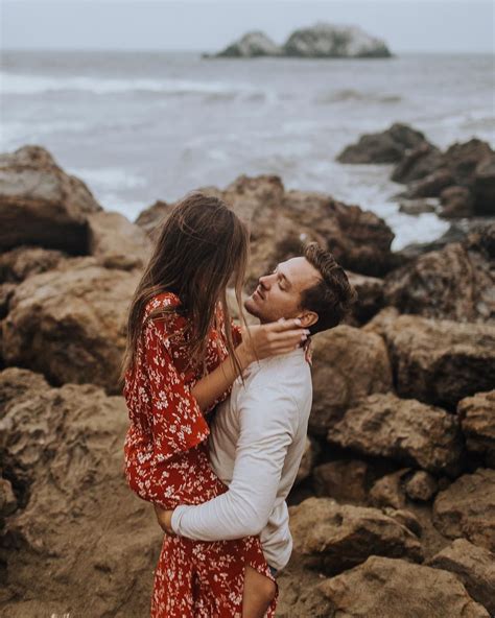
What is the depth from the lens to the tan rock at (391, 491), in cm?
397.2
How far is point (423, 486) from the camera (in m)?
3.924
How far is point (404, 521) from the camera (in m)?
3.607
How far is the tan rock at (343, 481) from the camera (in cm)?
424.2
